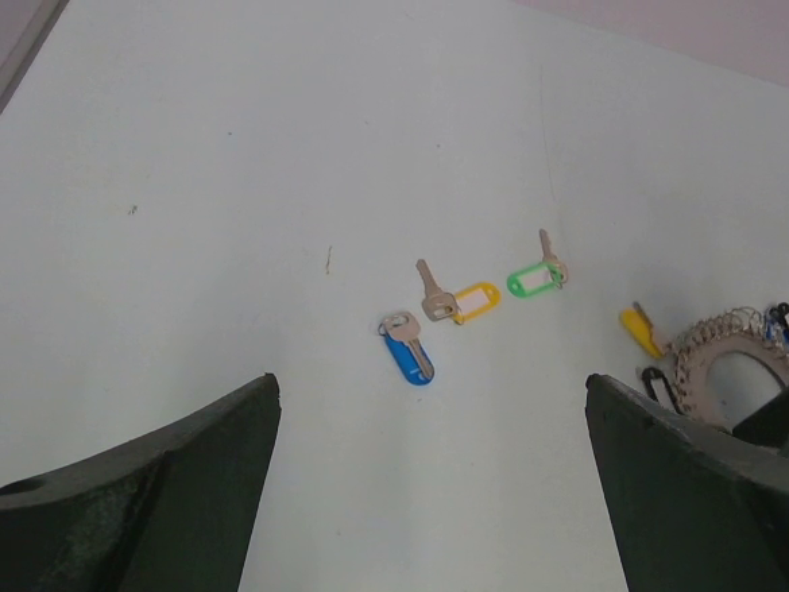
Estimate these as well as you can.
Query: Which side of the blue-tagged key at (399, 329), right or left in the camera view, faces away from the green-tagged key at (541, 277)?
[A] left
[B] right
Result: [A]
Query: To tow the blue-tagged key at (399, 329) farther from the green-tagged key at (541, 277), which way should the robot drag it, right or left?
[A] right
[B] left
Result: [B]
